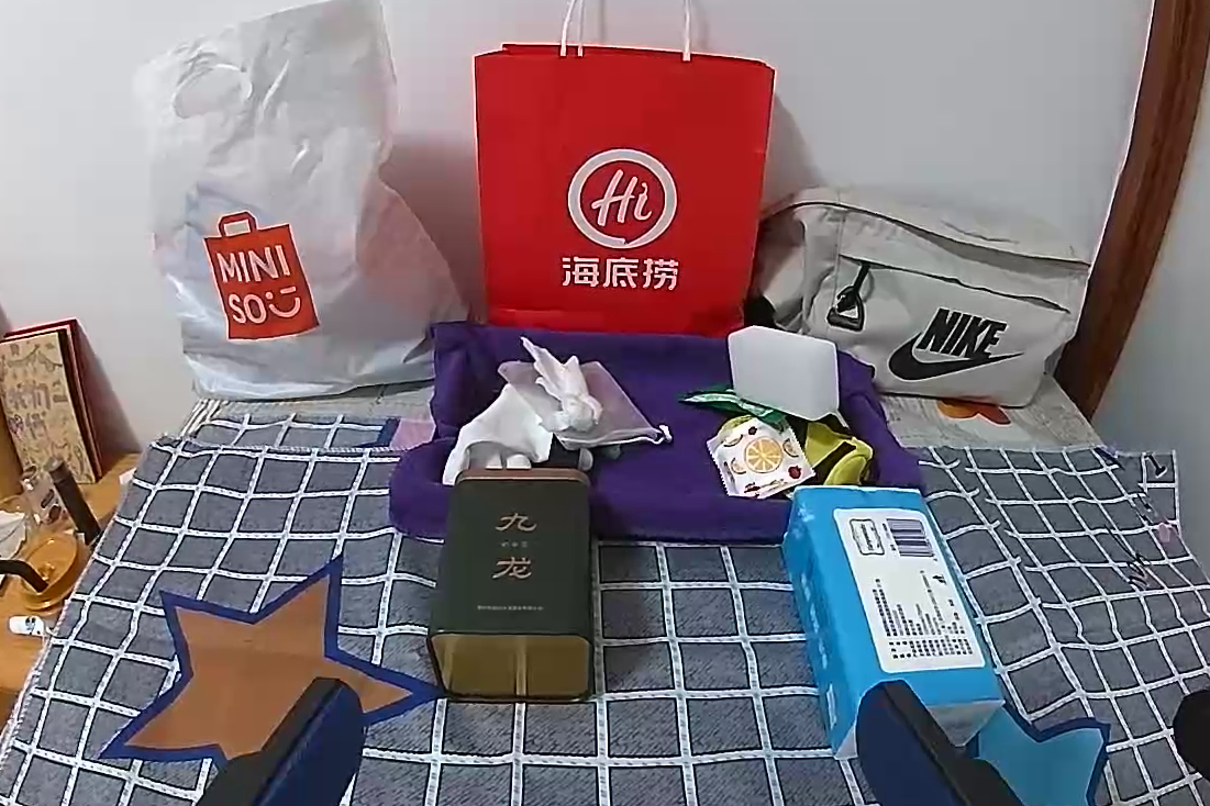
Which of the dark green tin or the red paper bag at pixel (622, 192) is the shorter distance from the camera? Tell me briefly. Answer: It looks like the dark green tin is nearer.
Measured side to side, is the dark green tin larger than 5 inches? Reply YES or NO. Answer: NO
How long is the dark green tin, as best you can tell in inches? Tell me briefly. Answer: My estimate is 5.1 inches.
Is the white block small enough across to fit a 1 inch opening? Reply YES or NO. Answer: NO
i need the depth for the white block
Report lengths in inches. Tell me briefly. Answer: The depth is 17.7 inches.
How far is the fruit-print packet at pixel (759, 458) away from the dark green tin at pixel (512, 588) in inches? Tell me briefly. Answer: The distance is about 8.7 inches.
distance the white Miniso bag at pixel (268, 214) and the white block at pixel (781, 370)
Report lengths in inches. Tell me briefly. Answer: Somewhere around 14.8 inches.
